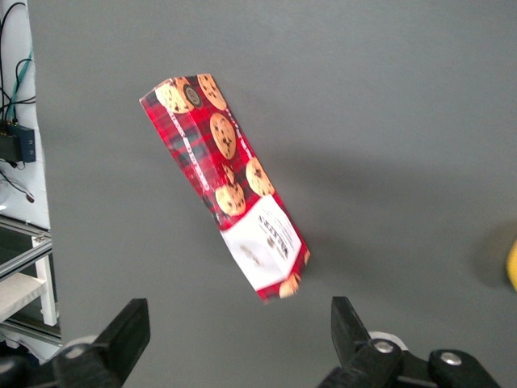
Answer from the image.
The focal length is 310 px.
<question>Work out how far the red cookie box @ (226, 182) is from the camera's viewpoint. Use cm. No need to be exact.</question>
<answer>30cm.</answer>
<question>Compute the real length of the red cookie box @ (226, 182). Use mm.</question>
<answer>241mm.</answer>
